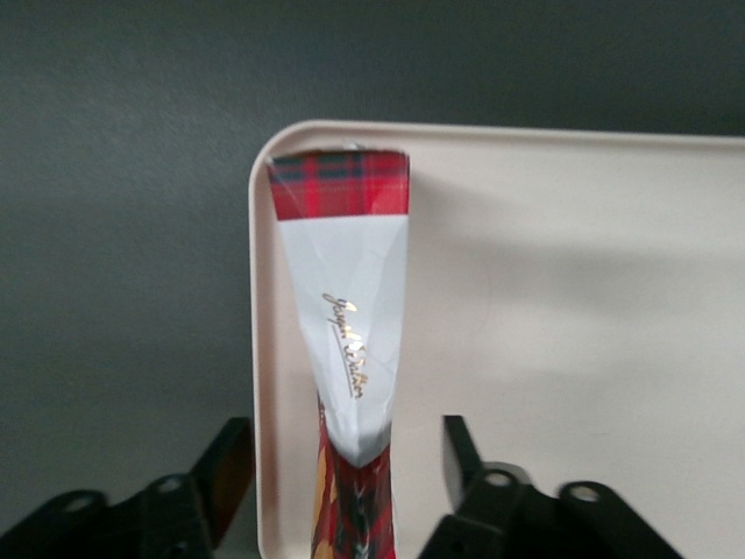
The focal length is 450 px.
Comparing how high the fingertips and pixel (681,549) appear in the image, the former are higher.
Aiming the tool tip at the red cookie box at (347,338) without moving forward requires 0.4 centimetres to the right and 4.1 centimetres up.
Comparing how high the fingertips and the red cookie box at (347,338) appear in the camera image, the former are lower.
